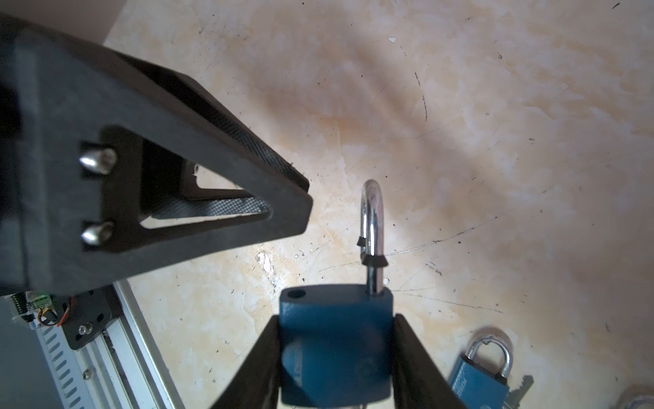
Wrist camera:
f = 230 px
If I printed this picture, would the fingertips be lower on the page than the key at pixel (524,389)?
No.
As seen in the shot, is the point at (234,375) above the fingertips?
No.
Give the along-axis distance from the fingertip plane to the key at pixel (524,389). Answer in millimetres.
37 millimetres.
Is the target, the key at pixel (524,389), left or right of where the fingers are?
Right.
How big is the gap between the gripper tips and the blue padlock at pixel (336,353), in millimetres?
11 millimetres.
